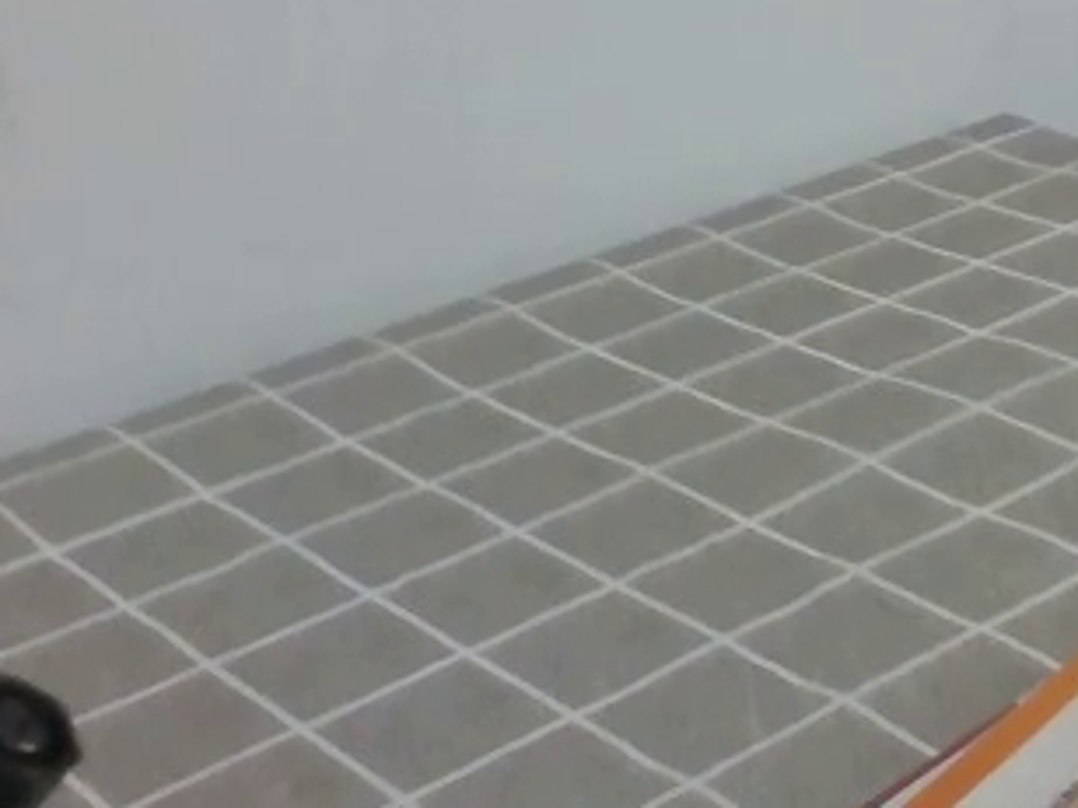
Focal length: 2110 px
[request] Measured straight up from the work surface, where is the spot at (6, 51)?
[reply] It's 11.4 centimeters up.
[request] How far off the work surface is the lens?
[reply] It's 26.8 centimeters up.
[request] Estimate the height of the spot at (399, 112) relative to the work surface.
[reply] Its height is 6.7 centimeters.
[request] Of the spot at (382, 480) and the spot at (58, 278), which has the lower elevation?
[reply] It's the spot at (382, 480).
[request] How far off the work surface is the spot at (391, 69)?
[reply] Its height is 8.2 centimeters.
